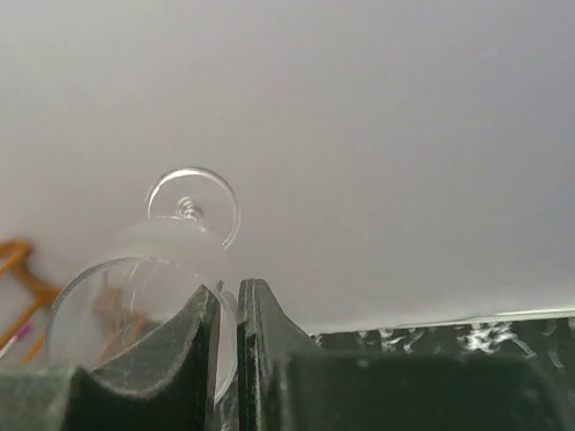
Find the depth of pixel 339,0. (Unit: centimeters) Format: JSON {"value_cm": 49.8}
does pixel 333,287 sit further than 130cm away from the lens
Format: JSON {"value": false}
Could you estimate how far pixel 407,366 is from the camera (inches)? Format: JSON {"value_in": 1.3}
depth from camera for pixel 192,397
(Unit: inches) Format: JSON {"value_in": 3.2}
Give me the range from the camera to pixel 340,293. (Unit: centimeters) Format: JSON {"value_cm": 74.1}
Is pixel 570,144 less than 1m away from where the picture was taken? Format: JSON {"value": true}
